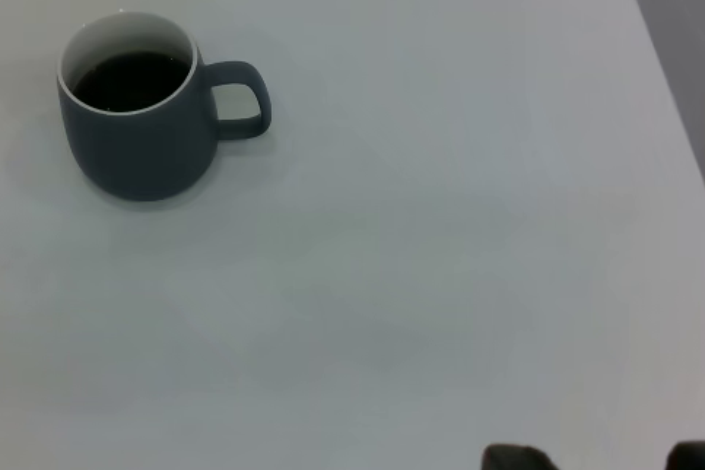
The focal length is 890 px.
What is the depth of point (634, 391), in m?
0.511
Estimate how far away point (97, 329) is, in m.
0.530
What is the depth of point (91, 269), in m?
0.551
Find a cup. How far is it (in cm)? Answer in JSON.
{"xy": [142, 148], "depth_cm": 52.7}
